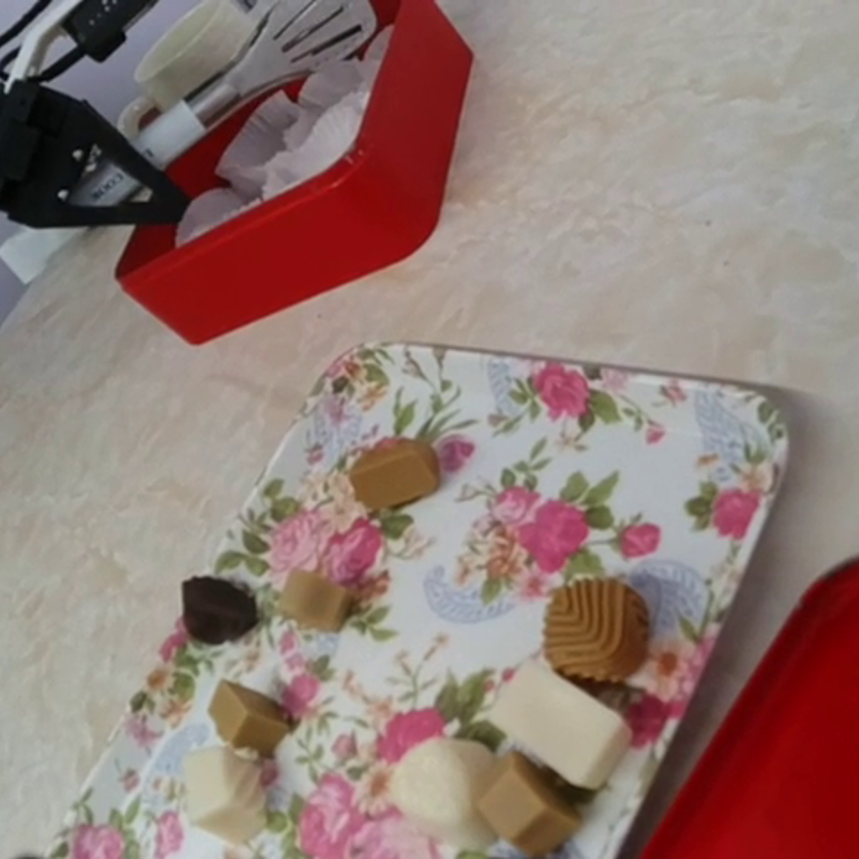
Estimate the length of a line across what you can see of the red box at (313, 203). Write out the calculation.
True size ≈ 23.0 cm
Edge pixels: (179, 333), (469, 54)
Size in pixels = √((469 − 179)² + (333 − 54)²) = 402 px
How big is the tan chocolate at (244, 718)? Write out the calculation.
True size ≈ 2.8 cm
Edge pixels: (211, 705), (284, 735)
Size in pixels = √((284 − 211)² + (735 − 705)²) = 79 px
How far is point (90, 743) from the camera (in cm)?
37.2
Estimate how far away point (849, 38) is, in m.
0.34
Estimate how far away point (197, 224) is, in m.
0.55
